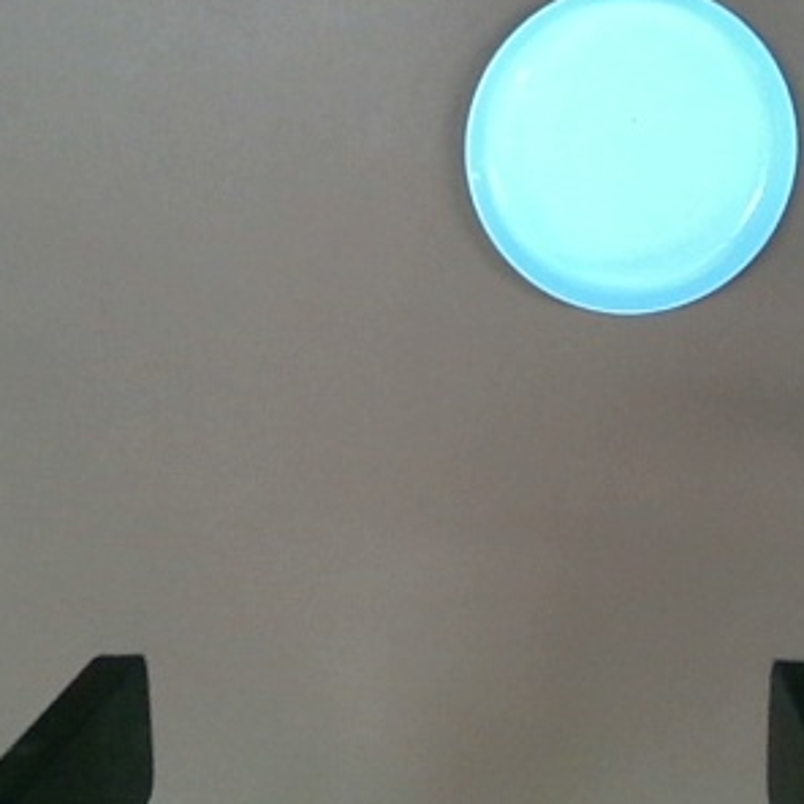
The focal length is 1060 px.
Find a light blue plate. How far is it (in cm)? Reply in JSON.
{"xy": [634, 134], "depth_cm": 60.0}
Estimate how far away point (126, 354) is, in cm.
64.7
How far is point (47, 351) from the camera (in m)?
0.65
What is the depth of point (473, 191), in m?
0.60
